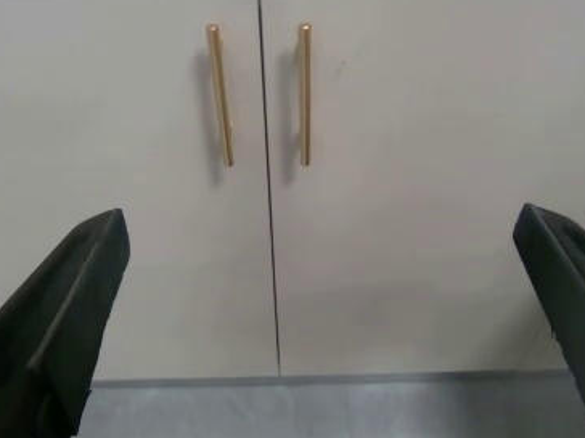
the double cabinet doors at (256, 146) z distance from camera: 21 in.
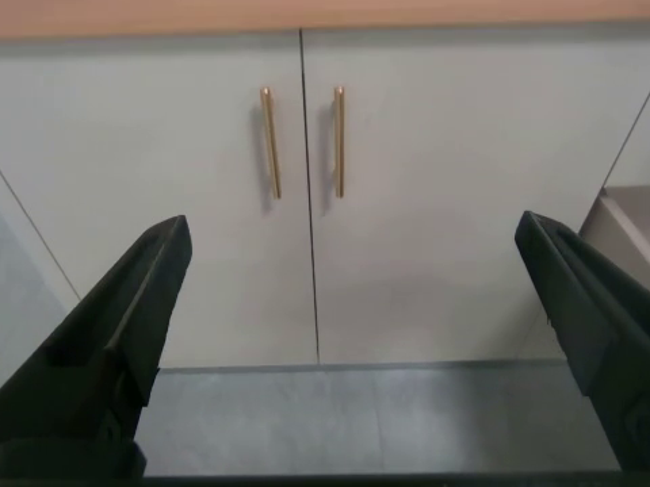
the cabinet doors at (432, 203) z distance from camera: 24 in.
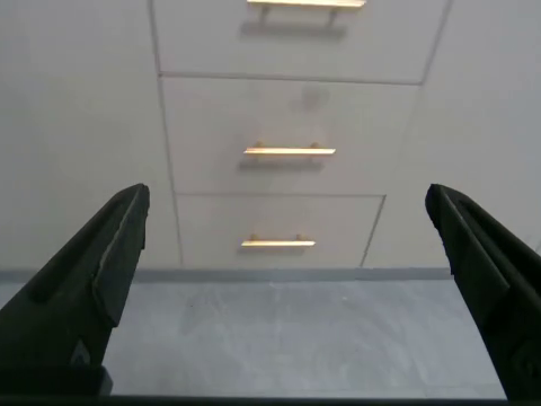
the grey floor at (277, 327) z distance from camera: 32 in.
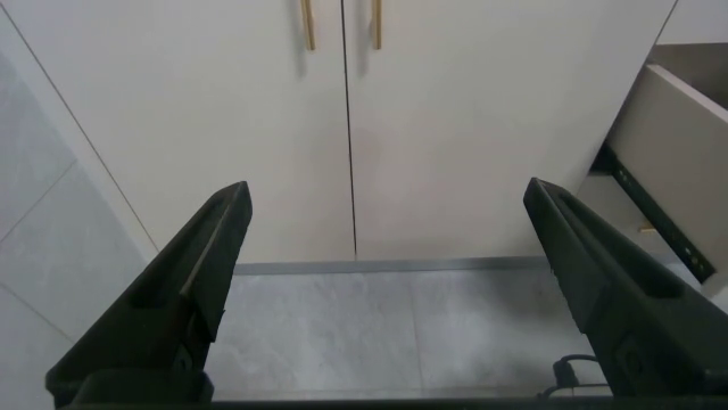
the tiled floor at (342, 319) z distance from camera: 31 in.
